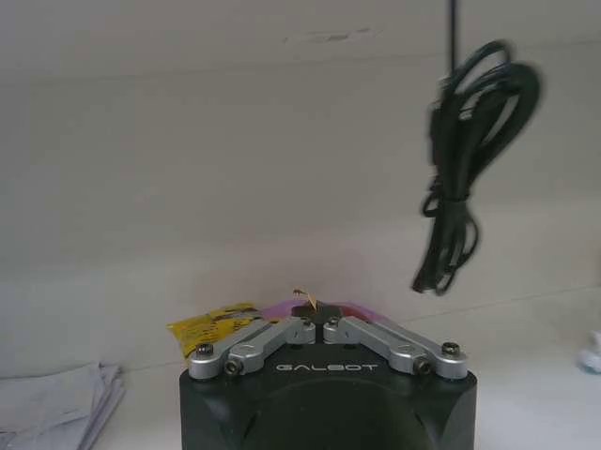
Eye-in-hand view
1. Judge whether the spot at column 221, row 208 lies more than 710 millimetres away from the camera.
nope
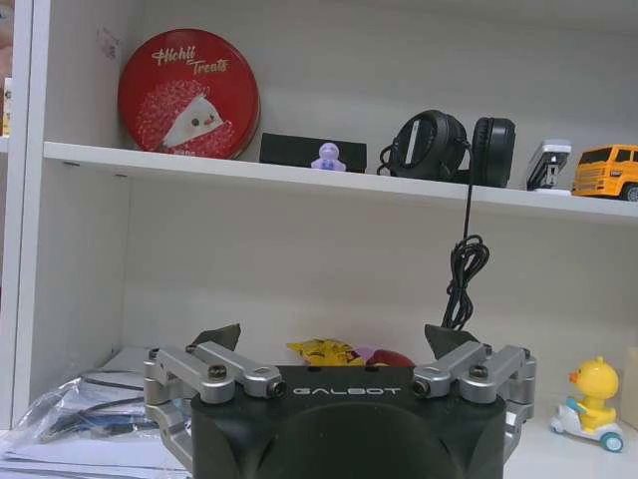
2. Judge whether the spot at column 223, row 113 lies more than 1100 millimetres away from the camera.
nope
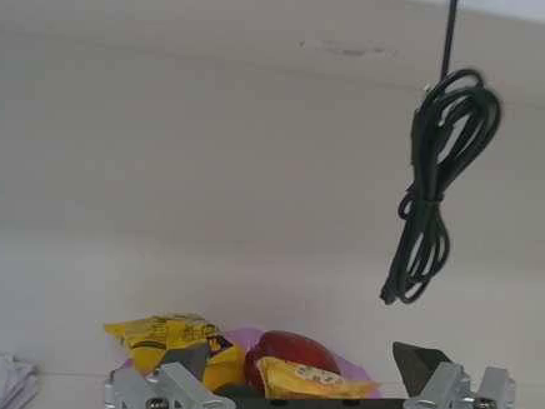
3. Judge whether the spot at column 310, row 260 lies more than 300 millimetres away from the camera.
yep
